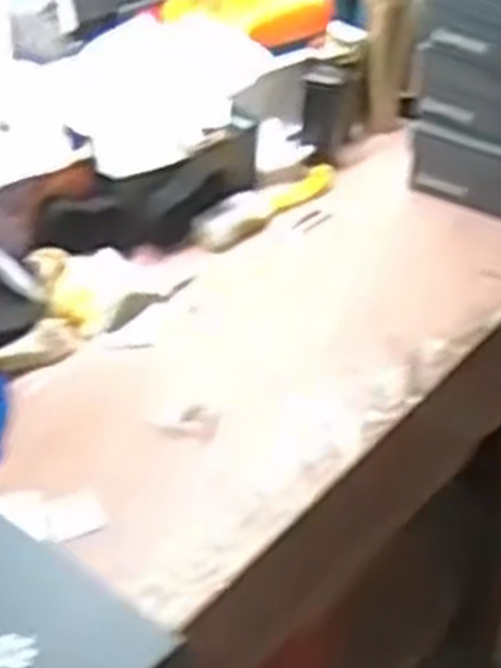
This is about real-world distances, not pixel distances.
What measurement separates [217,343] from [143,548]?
0.286 metres

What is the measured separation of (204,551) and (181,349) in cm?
27.5

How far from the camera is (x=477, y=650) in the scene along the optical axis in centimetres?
164.5

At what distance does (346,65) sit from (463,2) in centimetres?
29.7

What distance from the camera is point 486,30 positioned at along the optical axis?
135.7 centimetres

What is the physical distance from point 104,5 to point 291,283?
2.200 feet

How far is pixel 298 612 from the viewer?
104.9 centimetres

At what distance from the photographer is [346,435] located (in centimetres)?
106.7

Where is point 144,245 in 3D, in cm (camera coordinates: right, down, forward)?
(-12.9, -10.6, 136.8)

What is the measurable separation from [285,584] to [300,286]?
1.546 feet

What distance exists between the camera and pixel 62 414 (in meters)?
1.121

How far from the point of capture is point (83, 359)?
119.3 cm

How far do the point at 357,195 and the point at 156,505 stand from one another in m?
0.640

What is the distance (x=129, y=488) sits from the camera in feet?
3.418

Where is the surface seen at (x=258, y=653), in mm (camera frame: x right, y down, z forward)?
(8, 313, 1018)

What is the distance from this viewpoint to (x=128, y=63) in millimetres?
1551

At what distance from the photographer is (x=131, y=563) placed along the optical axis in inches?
38.44

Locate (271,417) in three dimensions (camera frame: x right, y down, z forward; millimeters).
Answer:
(22, 86, 1085)
